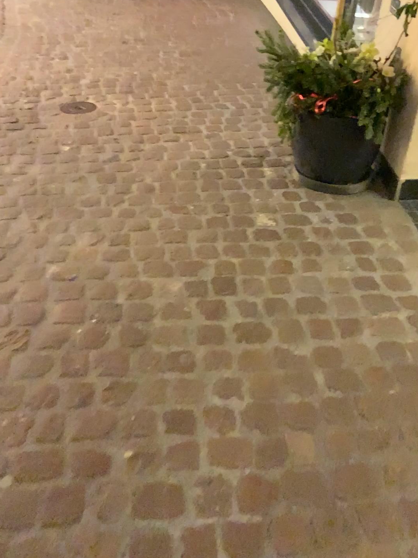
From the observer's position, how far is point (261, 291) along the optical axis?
2081mm

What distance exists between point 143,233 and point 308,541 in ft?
4.41

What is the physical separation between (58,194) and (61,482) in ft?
4.80

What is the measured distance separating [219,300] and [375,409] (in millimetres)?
617

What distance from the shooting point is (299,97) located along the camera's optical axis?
2506 millimetres

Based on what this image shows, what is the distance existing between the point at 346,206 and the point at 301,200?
187mm

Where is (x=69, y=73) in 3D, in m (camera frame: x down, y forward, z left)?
(-1.33, 4.02, 0.91)

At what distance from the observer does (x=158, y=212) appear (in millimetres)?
2522

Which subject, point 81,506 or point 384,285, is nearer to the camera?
point 81,506

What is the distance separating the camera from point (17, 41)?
15.1 ft

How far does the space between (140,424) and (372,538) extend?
61cm

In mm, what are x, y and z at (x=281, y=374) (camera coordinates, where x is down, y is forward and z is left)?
(265, 1764, -204)

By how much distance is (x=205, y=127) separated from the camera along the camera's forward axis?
331 centimetres

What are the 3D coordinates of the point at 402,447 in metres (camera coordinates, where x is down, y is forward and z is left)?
(0.41, 1.55, -0.48)

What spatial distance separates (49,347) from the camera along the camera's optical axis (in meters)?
1.83

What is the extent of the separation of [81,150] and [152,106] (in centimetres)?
70

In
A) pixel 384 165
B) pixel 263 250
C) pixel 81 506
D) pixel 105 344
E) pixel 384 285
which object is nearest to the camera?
pixel 81 506

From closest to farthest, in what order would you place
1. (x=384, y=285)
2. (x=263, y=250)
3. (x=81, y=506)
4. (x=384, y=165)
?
(x=81, y=506)
(x=384, y=285)
(x=263, y=250)
(x=384, y=165)

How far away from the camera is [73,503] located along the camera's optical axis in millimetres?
1415

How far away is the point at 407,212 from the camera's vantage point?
2567 mm

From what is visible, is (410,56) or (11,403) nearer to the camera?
(11,403)

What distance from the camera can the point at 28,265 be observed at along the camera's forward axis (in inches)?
86.0

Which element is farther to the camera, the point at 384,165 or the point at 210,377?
the point at 384,165
